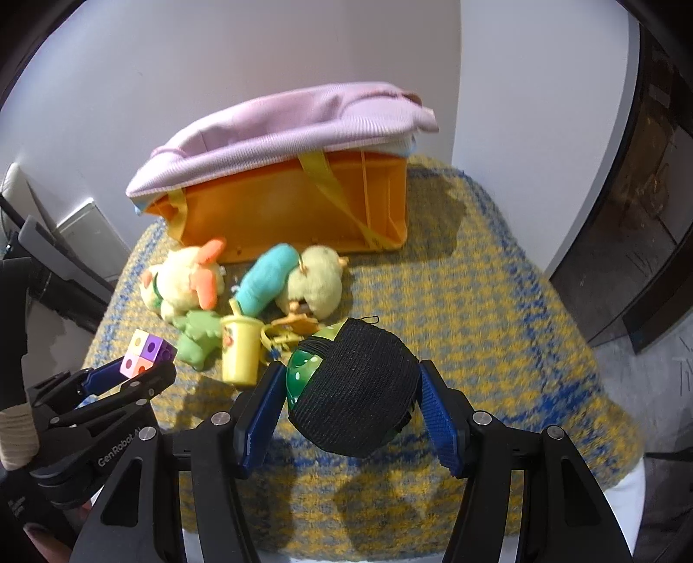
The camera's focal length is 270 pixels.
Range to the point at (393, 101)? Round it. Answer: 21 cm
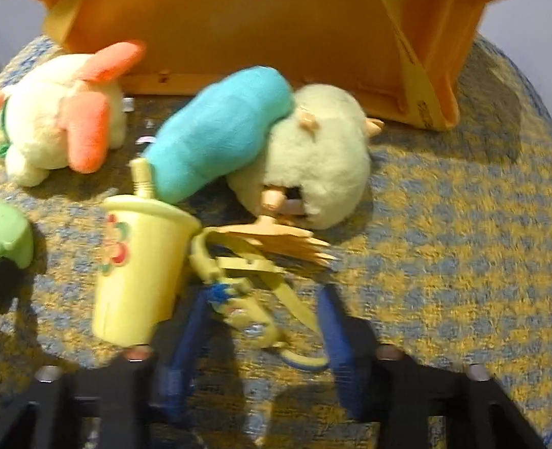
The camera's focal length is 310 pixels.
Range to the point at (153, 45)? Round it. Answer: 16 cm
